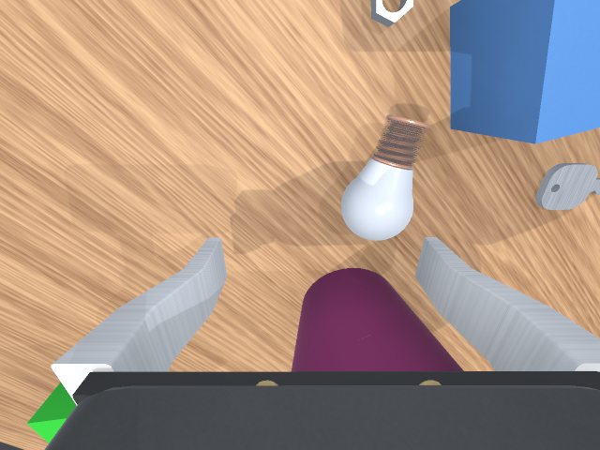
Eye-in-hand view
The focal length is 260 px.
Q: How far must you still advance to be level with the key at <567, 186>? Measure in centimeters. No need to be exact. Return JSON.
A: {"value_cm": 2}
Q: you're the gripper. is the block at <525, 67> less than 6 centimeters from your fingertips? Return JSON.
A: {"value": false}
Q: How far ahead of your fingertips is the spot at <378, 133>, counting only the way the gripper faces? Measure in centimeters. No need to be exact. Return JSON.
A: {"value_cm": 2}
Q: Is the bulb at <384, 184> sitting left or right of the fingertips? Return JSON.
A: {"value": "right"}
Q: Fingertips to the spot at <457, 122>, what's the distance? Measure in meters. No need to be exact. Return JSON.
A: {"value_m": 0.08}
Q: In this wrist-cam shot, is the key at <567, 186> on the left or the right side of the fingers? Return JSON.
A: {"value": "right"}
